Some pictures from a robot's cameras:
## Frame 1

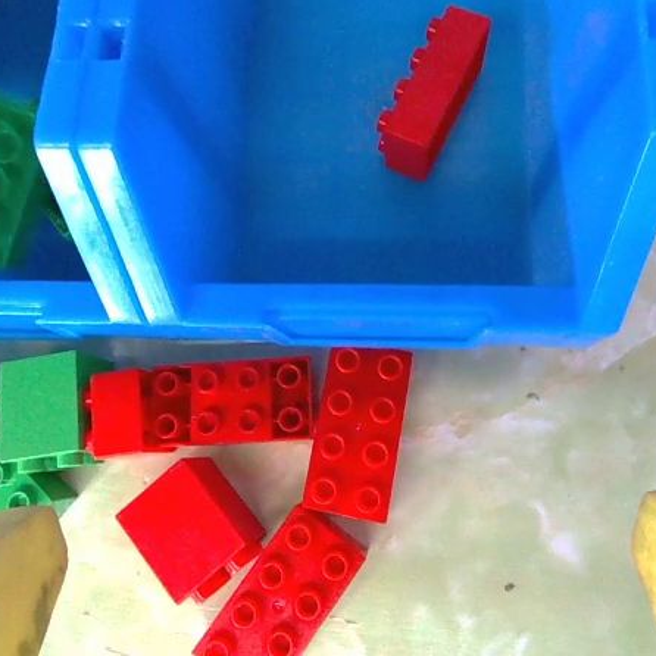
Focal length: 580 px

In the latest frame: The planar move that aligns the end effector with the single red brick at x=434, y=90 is 3.7 centimetres right and 5.4 centimetres up.
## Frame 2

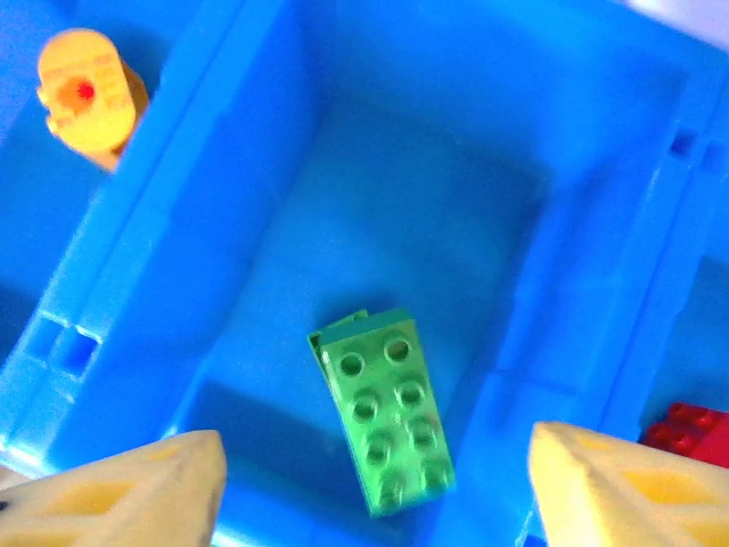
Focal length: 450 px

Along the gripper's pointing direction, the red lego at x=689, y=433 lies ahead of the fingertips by 9.5 centimetres.
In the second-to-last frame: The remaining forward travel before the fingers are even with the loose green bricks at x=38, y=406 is 11.1 centimetres.
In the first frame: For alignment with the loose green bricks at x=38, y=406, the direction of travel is left.
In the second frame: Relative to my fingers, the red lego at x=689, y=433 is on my right.
